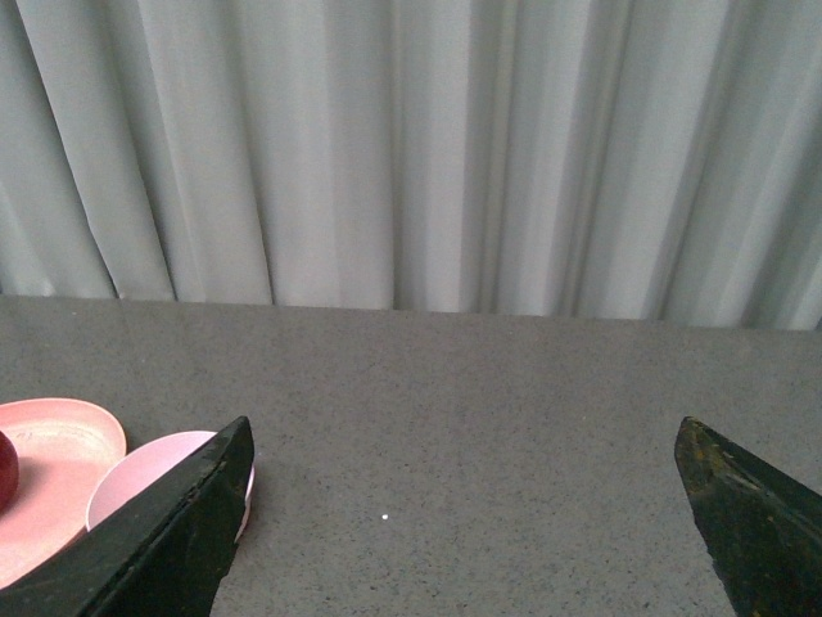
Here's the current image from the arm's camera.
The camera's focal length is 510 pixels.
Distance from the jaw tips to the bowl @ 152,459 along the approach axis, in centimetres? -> Still 23.5 centimetres.
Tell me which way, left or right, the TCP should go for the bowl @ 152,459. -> For the bowl @ 152,459, it's left.
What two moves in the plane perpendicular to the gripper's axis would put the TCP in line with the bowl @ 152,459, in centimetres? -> You'd move 22.9 centimetres left and 25.3 centimetres down.
